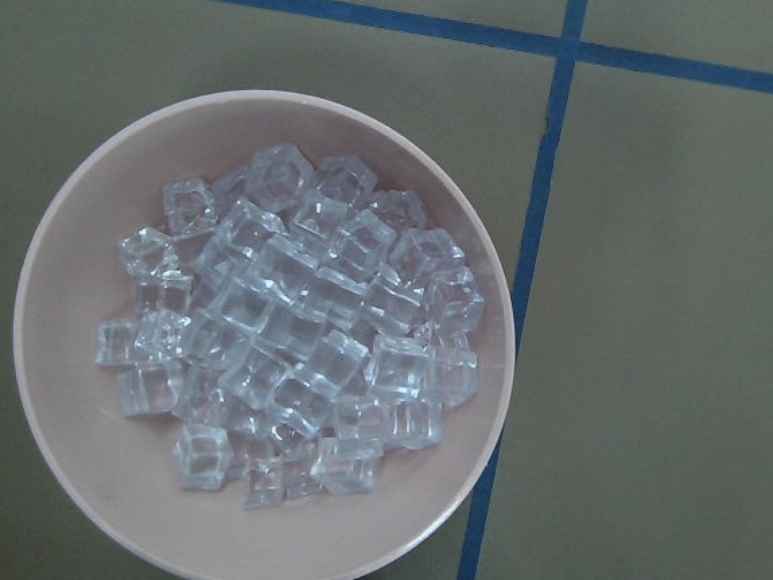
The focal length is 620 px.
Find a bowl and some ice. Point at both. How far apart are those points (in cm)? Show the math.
Bowl: pixel (112, 462), depth ≈ 27.7 cm
Ice: pixel (202, 451), depth ≈ 29.8 cm
Difference in the image plane ≈ 3.2 cm
Depth difference = 29.8 - 27.7 = 2.1 cm
Distance = √(difference in the image plane² + depth difference²) = √(3.2² + 2.1²) = 3.8 cm
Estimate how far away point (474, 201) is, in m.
0.334
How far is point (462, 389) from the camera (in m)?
0.286
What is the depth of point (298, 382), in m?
0.287
